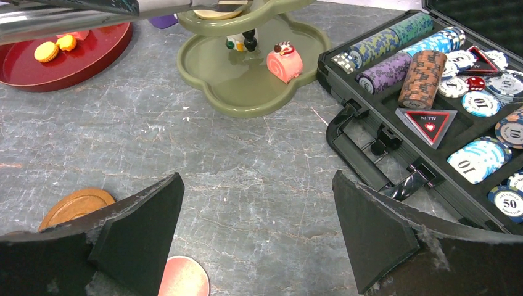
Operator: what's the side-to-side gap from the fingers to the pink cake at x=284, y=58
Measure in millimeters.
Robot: Close to 39 millimeters to the right.
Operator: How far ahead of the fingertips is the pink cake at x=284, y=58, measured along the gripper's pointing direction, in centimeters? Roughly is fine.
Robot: Roughly 29 centimeters ahead of the tips.
